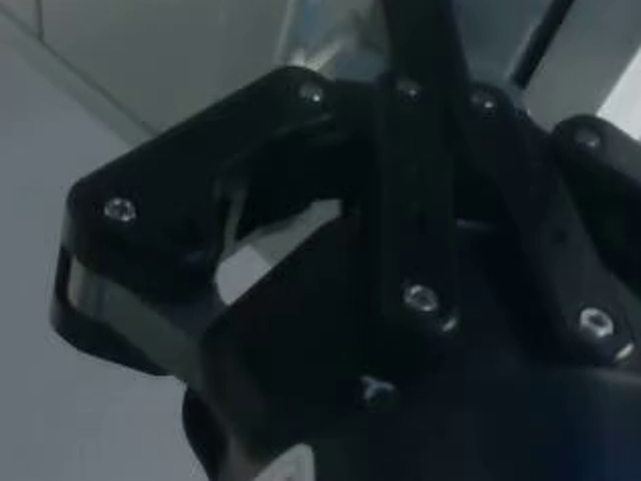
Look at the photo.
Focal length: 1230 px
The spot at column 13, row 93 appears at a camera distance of 122.8 centimetres.
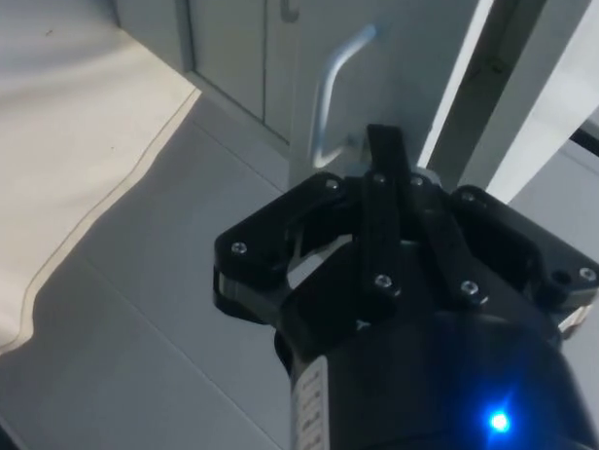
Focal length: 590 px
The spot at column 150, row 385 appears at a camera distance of 123.2 centimetres.
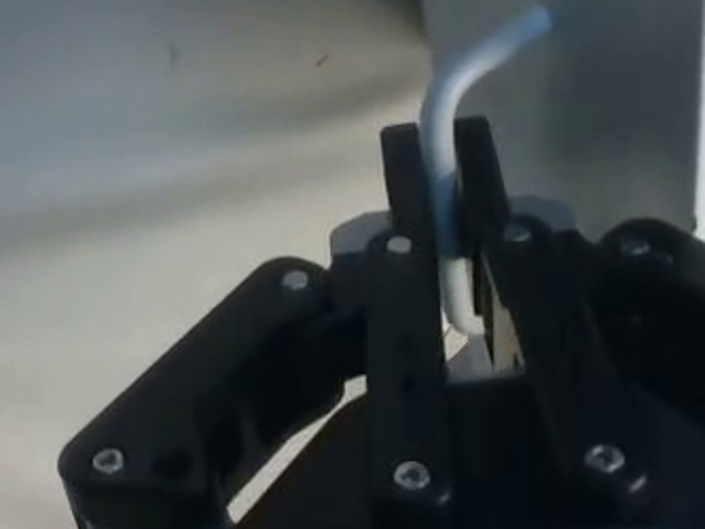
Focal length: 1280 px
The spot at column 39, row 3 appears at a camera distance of 49.3 centimetres.
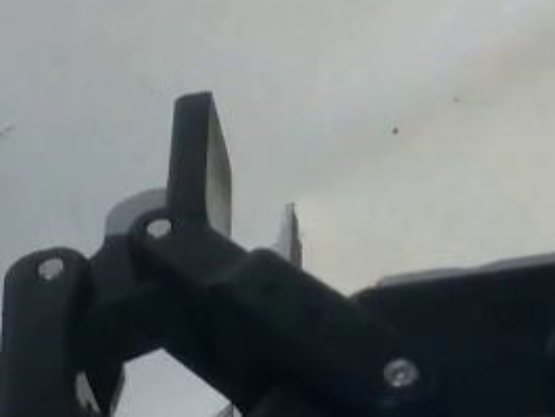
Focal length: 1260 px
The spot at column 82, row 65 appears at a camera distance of 61.4 centimetres.
